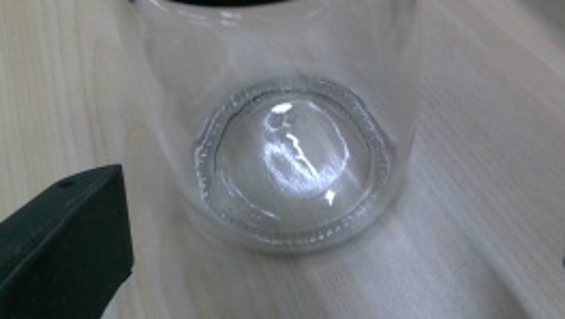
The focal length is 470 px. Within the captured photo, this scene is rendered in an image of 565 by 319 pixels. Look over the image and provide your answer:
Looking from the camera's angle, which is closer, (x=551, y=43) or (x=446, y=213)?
(x=446, y=213)

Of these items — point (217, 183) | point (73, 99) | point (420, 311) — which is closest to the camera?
point (420, 311)

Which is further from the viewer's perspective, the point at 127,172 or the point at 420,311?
the point at 127,172

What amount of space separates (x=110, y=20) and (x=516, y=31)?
0.15 metres

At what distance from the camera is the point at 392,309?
0.11 metres

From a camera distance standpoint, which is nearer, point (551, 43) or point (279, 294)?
point (279, 294)

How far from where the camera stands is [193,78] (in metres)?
0.16

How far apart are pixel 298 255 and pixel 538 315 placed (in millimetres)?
60

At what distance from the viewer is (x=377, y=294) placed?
116 mm

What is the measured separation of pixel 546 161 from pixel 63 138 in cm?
14.8

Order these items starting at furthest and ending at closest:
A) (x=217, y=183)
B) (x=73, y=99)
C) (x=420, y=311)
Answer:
1. (x=73, y=99)
2. (x=217, y=183)
3. (x=420, y=311)

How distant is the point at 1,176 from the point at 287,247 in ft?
0.30

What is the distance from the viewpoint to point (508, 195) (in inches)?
4.97

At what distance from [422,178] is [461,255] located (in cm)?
2.4

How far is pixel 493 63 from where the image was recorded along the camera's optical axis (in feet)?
0.50

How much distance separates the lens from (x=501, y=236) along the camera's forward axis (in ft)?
0.40

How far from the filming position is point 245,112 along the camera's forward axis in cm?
14.9

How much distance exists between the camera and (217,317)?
0.385 ft

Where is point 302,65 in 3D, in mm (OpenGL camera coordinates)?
(7, 32, -158)

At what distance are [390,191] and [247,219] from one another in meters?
0.04

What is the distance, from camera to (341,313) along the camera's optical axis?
0.12 m

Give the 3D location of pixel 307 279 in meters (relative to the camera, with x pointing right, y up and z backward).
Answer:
(0.007, -0.031, -0.120)

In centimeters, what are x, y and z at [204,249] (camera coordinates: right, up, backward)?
(-2.1, -2.4, -12.7)
